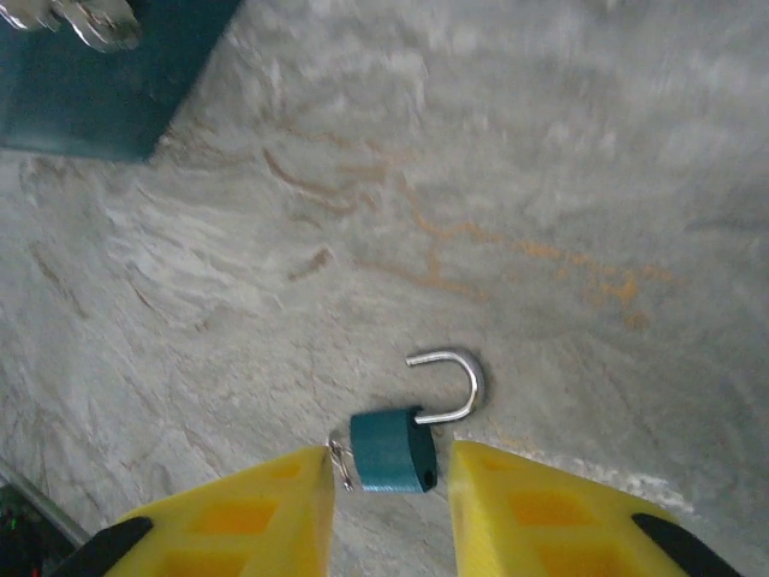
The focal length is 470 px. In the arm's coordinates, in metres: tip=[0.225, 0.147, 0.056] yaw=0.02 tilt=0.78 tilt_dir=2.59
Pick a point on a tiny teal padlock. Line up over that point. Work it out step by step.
Tiny teal padlock: at (391, 448)
Spot straight below the gripper: (494, 410)
Gap right in the image ≈ -0.027 m
Gap up in the image ≈ -0.013 m
Image right, in the arm's axes = (cos(yaw), sin(yaw)) = (cos(0.02), sin(0.02)) = (1.000, 0.020)
Image up, in the arm's axes = (-sin(yaw), cos(yaw)) = (-0.020, 1.000)
Move = gap right × image right + gap up × image up = -0.027 × (1.000, 0.020) + (-0.013) × (-0.020, 1.000) = (-0.027, -0.014) m
Target = tip + move = (0.225, 0.147) + (-0.027, -0.014) = (0.198, 0.133) m
Distance to move = √((-0.027)² + (-0.014)²) = 0.030 m
Already lined up (within 0.02 m)? 0.030 ≥ 0.02, so no
